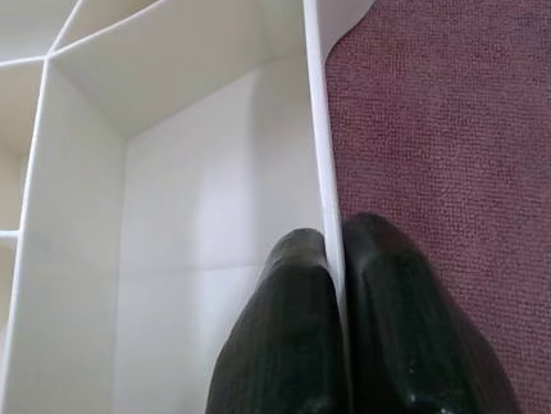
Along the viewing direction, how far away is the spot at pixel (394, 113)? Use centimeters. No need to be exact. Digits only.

13

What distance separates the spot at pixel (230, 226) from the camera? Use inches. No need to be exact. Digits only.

5

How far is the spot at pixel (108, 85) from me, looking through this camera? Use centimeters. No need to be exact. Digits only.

14

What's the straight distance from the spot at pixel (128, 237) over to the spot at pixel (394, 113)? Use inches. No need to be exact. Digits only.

3

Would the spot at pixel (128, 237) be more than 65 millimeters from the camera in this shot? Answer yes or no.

yes

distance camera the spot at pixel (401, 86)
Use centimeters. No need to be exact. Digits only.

13

